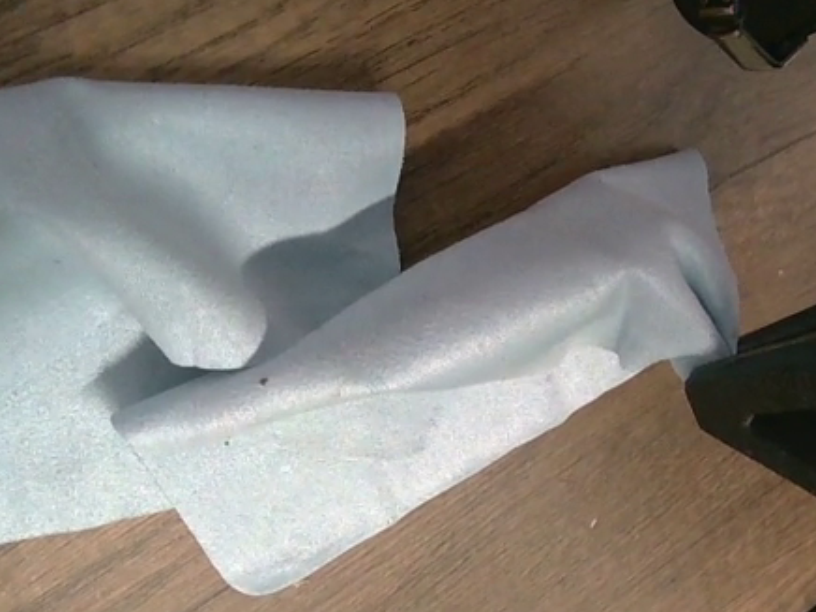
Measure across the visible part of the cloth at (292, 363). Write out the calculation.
Real size ~ 10.5 cm
Endpoints: (283, 584), (305, 92)
Size in the image = sqrt((305 - 283)**2 + (584 - 92)**2) = 492 px
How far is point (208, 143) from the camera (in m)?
0.13
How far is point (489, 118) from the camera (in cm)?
15.0
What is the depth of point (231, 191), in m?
0.13
